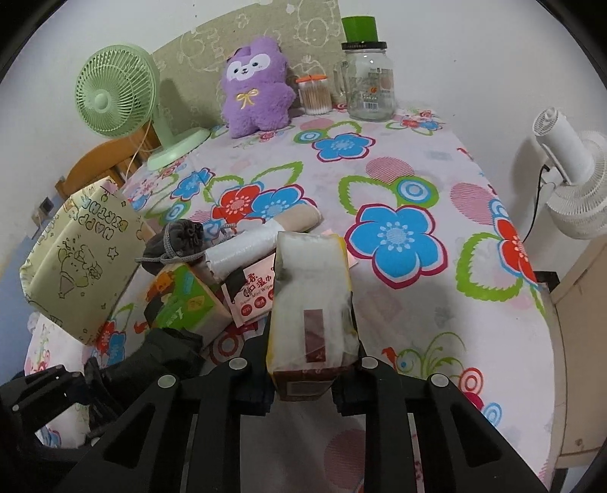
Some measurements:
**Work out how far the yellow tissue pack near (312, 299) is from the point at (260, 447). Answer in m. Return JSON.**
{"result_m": 0.096}

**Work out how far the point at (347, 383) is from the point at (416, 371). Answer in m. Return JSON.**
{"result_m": 0.062}

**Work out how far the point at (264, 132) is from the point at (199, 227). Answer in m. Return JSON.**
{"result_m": 0.278}

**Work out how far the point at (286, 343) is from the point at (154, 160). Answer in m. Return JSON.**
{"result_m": 0.538}

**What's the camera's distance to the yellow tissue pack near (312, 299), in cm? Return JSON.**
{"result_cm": 8.1}

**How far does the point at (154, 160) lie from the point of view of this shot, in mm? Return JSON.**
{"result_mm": 416}

